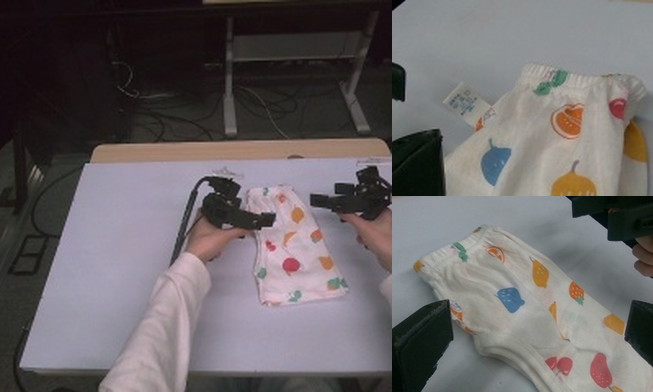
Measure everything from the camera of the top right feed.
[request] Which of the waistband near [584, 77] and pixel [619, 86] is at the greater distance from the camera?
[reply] the waistband near [584, 77]
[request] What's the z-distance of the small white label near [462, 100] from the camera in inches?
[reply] 9.5 inches
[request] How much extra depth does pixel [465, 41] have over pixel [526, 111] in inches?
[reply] 6.7 inches
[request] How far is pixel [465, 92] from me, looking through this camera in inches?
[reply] 9.6 inches
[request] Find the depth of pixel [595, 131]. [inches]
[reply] 6.5 inches
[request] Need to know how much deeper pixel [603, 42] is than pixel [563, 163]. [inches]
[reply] 3.8 inches
